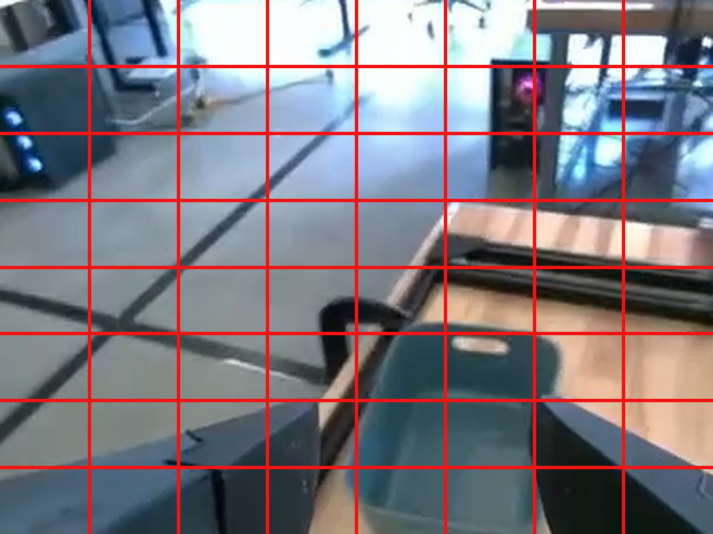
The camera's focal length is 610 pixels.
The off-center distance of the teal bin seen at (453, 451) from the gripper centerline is 6.6 cm to the right.
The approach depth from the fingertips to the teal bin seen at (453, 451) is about 37.2 cm.
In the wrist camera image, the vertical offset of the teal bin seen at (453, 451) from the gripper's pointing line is 23.9 cm down.
